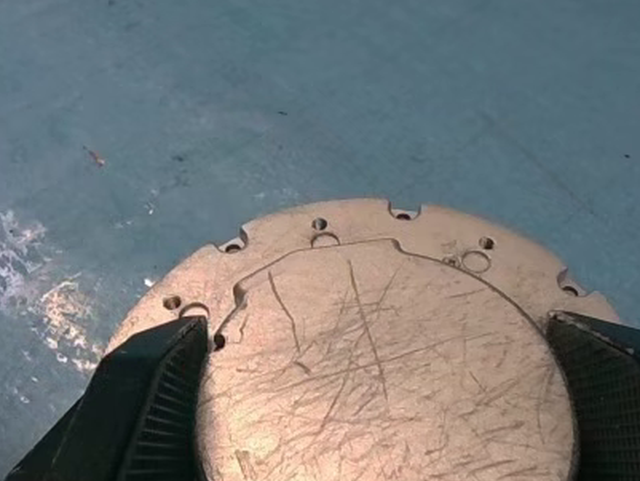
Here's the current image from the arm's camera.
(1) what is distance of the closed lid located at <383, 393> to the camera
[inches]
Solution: 3.6 in.
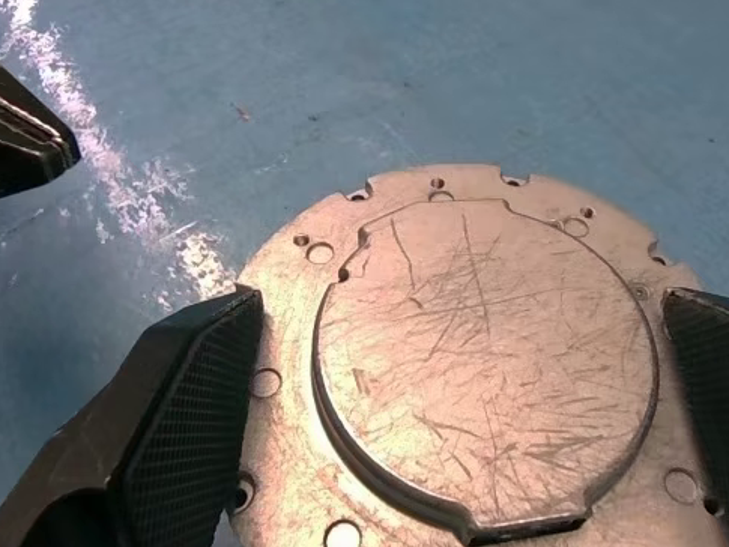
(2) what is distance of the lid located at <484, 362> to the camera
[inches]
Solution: 3.6 in.
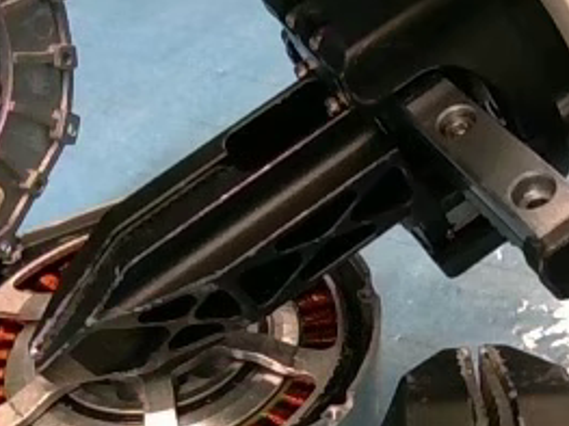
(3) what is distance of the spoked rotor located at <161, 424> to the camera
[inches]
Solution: 6.1 in.
